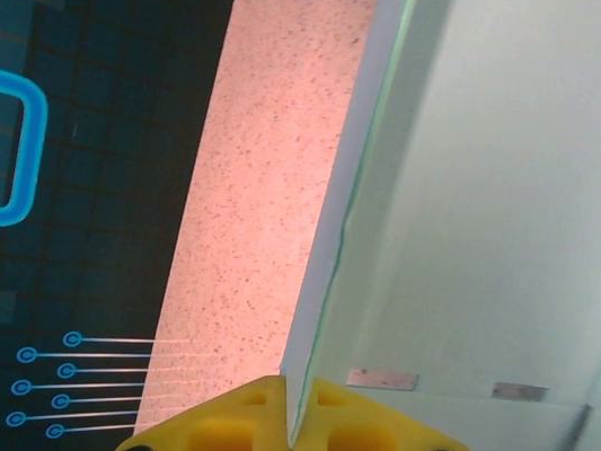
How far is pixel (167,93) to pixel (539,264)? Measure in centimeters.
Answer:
39.0 cm
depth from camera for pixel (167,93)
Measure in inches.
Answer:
16.8 in
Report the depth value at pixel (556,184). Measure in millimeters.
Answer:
116 mm
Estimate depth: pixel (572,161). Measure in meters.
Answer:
0.117 m
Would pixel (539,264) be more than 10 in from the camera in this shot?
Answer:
no
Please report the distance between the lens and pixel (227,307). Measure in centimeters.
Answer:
35.1 cm
